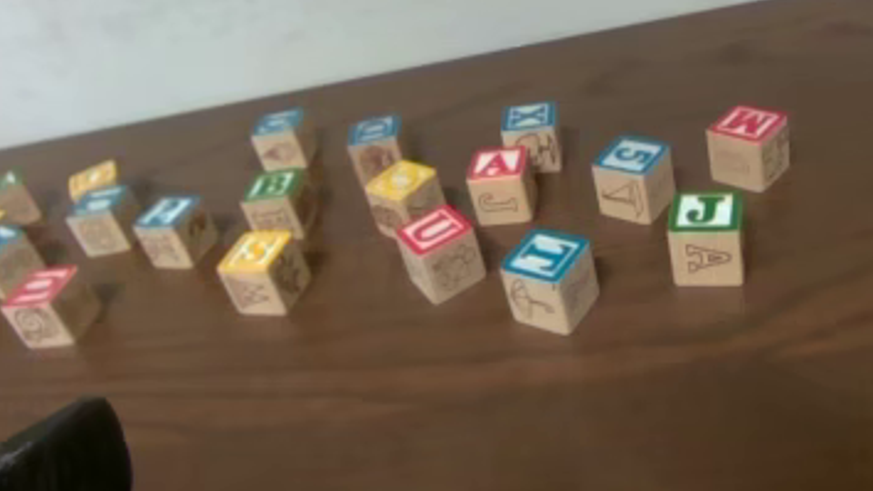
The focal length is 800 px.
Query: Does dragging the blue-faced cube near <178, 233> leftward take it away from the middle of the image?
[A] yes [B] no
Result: [A]
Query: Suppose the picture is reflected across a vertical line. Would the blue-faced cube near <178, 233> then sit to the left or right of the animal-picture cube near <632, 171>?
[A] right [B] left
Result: [A]
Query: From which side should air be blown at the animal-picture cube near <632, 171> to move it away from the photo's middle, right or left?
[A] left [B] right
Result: [A]
